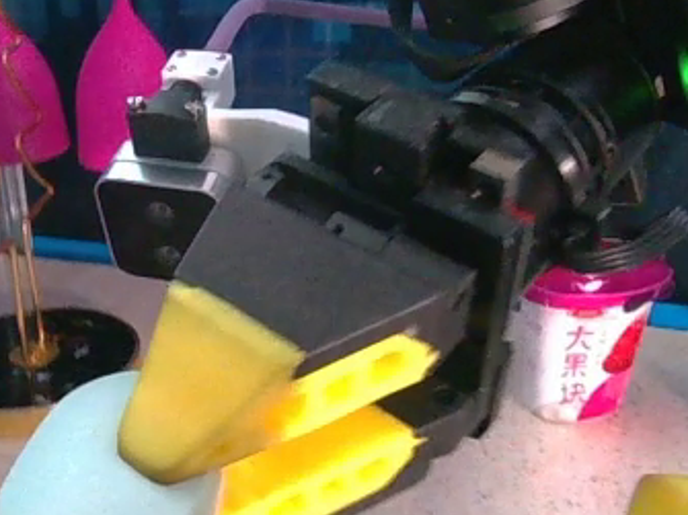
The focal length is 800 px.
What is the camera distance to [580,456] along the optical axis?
50.9 cm

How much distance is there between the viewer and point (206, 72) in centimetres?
23.9

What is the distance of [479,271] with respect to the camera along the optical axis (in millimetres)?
176

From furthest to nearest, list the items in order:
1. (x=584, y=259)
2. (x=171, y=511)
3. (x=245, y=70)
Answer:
1. (x=245, y=70)
2. (x=584, y=259)
3. (x=171, y=511)

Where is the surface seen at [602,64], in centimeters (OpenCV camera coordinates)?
(7.5, -5.7, 24.4)

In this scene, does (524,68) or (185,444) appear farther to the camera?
(524,68)

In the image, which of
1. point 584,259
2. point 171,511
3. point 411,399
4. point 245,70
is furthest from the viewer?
point 245,70

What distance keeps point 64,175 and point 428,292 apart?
0.746 m

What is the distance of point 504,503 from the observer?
1.531 ft

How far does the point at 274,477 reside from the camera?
7.25 inches

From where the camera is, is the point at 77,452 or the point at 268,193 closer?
the point at 77,452

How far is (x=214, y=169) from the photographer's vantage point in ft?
0.746

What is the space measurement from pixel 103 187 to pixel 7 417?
0.330 meters

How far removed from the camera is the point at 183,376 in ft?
0.506

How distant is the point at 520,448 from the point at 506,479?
35 millimetres

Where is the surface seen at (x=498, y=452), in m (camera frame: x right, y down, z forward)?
(0.092, 0.119, 0.510)

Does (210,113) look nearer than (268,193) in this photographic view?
No

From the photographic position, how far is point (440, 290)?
16.2 centimetres

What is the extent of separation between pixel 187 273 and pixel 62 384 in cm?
41.0

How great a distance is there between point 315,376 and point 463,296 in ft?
0.123

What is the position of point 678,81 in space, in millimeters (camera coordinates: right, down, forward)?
(99, -53, 253)

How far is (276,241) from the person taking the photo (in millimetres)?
168

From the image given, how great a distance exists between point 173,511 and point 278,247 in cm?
5.6
